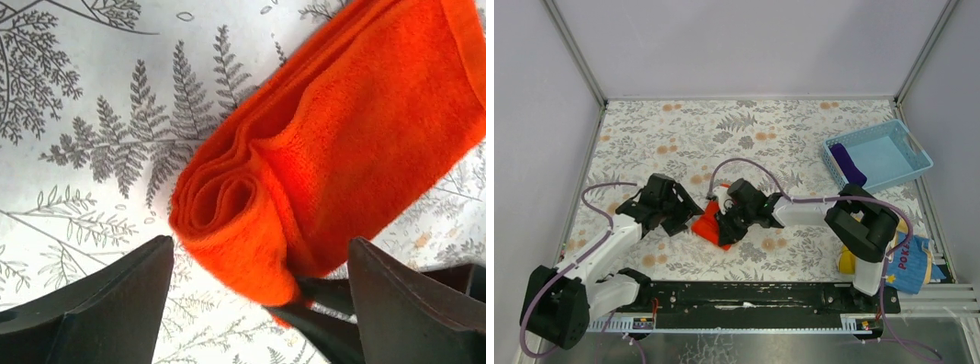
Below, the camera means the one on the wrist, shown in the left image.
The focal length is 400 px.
**How far ahead of your fingertips is the towel at (x=371, y=125), counting only the way the gripper faces?
A. 198 mm B. 90 mm C. 19 mm D. 41 mm**
B

**Is the gripper lined up with the towel at (x=371, y=125) to within 40 mm?
A. Yes B. No**
B

